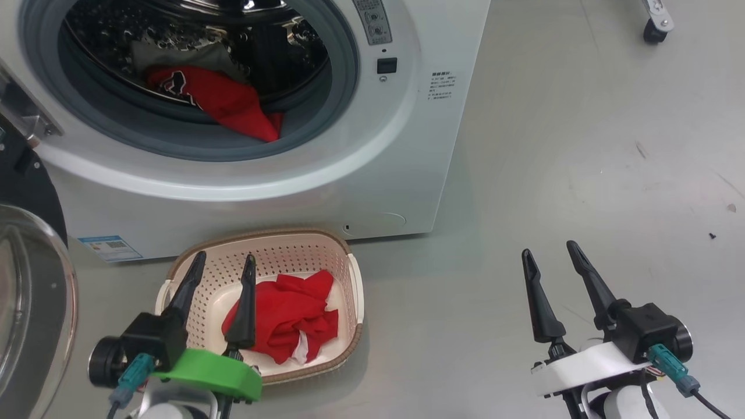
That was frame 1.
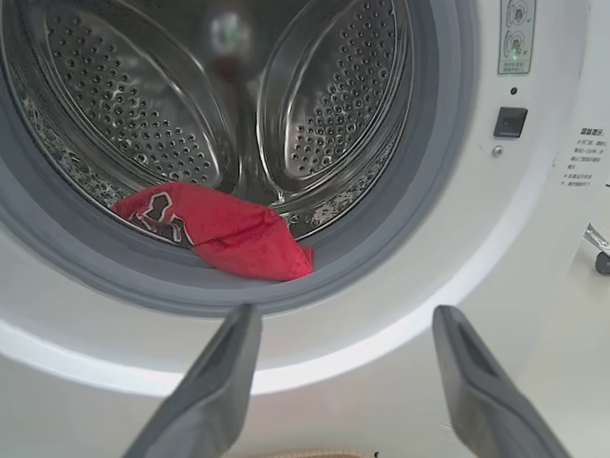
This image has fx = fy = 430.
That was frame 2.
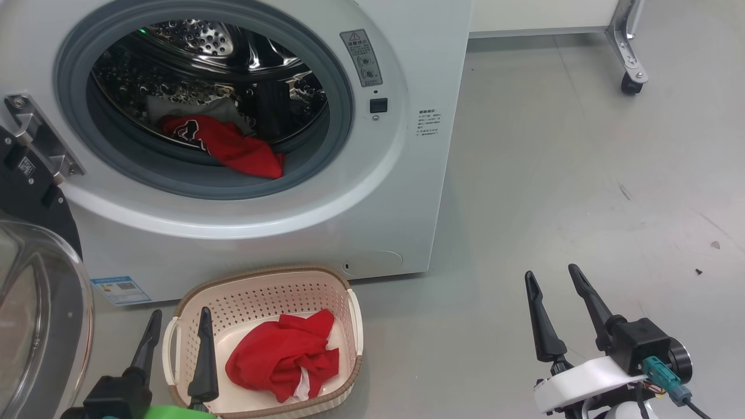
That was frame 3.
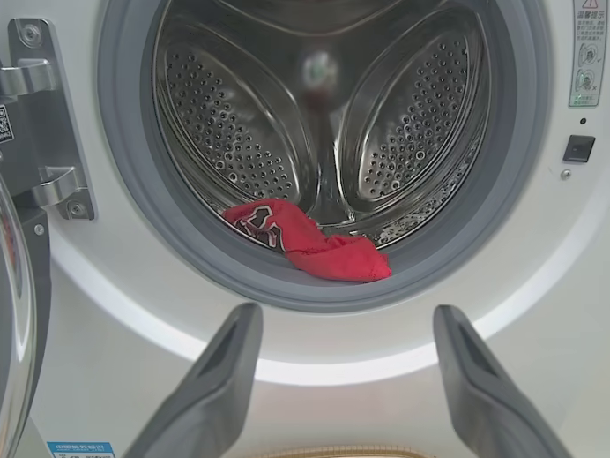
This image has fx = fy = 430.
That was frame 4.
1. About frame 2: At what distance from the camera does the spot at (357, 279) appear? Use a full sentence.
The picture puts the spot at (357, 279) at a depth of 0.346 metres.
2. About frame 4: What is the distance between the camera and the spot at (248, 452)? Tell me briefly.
The depth of the spot at (248, 452) is 0.443 metres.
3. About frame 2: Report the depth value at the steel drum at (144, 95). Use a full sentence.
The estimated depth of the steel drum at (144, 95) from the camera is 0.601 metres.
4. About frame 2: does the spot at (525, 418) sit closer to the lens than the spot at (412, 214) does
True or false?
true
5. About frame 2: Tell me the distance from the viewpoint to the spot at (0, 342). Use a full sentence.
Looking through the camera, the spot at (0, 342) is about 0.315 metres away.
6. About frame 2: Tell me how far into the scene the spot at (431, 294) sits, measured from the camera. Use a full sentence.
The spot at (431, 294) has a depth from the camera of 0.361 metres.
